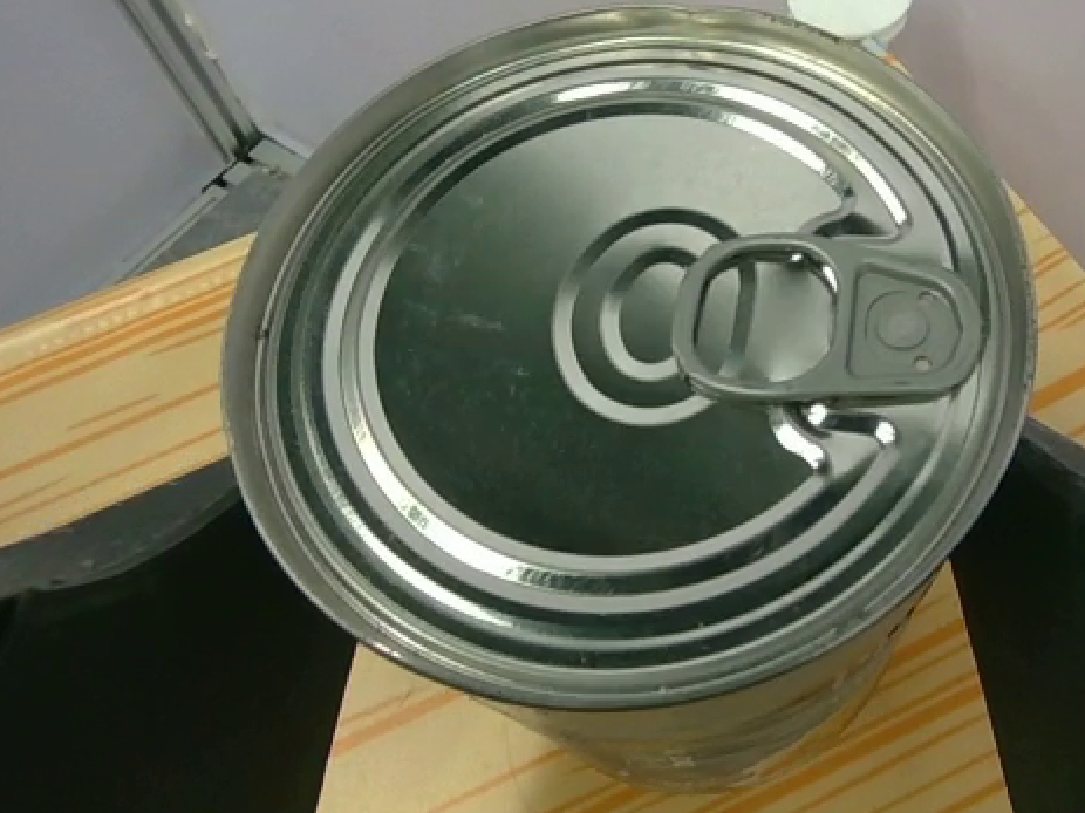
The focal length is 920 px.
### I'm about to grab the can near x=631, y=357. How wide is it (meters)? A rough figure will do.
0.08 meters.

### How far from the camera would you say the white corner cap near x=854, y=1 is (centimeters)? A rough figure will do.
27 centimeters.

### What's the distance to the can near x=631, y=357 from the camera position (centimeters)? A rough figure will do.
9 centimeters.

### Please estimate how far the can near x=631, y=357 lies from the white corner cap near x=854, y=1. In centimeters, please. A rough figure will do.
21 centimeters.

